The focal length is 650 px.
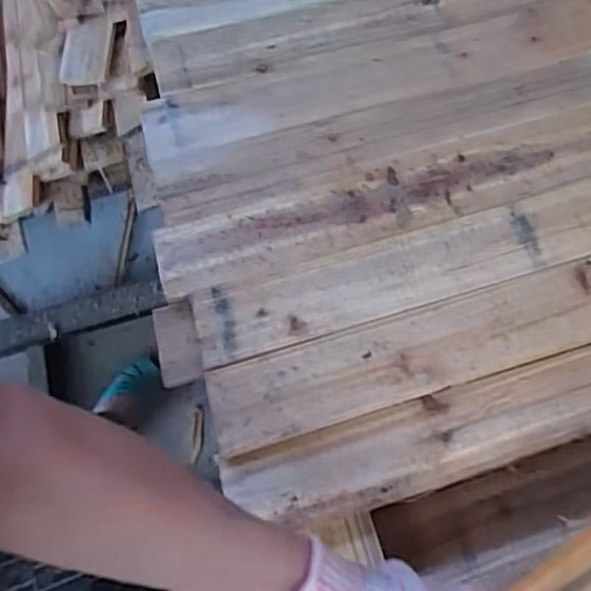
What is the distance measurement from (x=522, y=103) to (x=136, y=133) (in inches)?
29.34

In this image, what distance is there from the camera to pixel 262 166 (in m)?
0.630

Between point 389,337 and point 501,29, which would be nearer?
point 389,337

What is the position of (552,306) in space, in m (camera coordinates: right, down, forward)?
(0.229, 0.009, 0.550)

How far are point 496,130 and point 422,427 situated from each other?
0.972 feet

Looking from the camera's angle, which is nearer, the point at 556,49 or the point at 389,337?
the point at 389,337

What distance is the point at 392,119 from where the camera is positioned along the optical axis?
629 millimetres

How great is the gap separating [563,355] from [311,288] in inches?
9.08

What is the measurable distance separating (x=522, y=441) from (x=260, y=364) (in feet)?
0.755

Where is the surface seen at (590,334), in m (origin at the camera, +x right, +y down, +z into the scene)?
(0.261, 0.035, 0.546)

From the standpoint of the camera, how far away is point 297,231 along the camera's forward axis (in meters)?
0.605

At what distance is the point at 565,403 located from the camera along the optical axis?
1.772 ft

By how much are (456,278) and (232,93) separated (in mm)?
300

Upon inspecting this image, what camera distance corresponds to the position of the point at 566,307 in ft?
1.798

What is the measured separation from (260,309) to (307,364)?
6.7 centimetres

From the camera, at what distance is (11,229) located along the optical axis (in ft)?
4.251

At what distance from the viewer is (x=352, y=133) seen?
633 mm

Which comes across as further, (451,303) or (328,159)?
(328,159)

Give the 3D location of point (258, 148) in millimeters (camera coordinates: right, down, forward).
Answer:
(-34, -146, 637)

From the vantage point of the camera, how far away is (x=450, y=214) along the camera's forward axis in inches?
23.38

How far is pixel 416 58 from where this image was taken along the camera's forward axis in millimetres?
653
